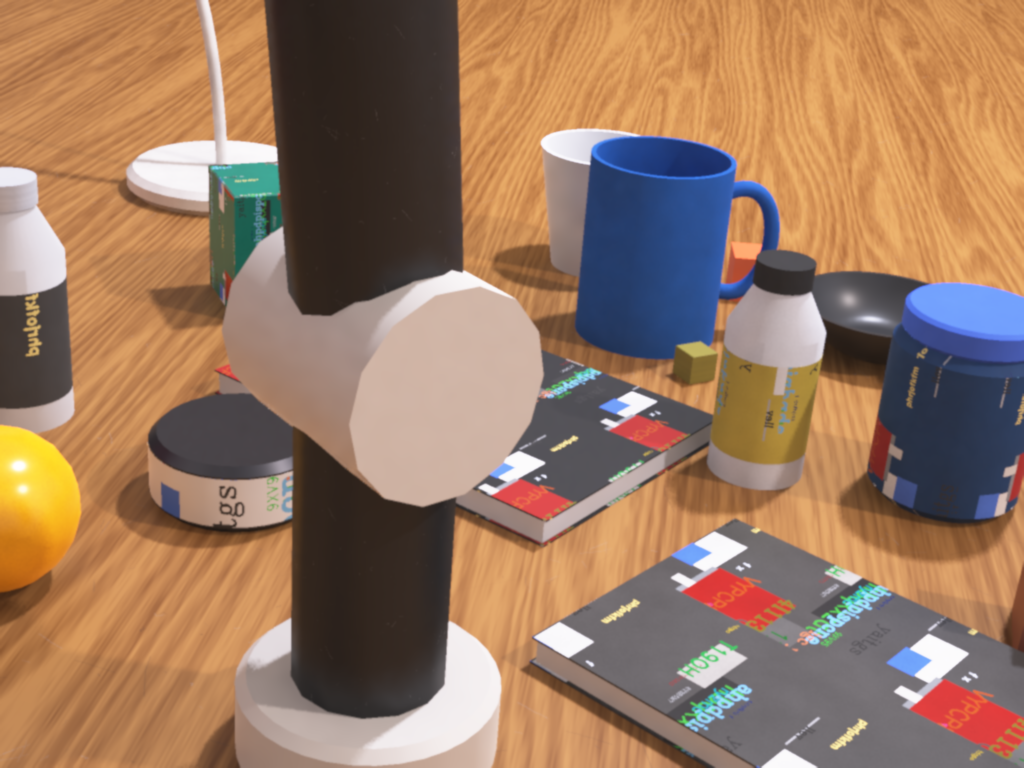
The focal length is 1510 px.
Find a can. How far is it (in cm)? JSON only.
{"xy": [222, 464], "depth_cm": 69.0}
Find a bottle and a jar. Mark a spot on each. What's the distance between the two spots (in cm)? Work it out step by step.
Bottle: at (768, 376), depth ≈ 75.0 cm
Jar: at (953, 405), depth ≈ 72.9 cm
Offset across the image ≈ 8.7 cm
Depth offset = 75.0 - 72.9 = 2.1 cm
Distance = √(offset across the image² + depth offset²) = √(8.7² + 2.1²) = 8.9 cm
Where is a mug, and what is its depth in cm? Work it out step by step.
Pixel: (659, 244)
Edges: (669, 358), (690, 141)
Size in pixels = √((690 - 669)² + (358 - 141)²) = 218 px
Actual size ≈ 14.0 cm
Depth = focal length × actual size / size in pixels = 1510 × 14.0 / 218 = 97.0 cm
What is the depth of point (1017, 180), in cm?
132.6
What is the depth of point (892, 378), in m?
0.755
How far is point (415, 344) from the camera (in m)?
0.456
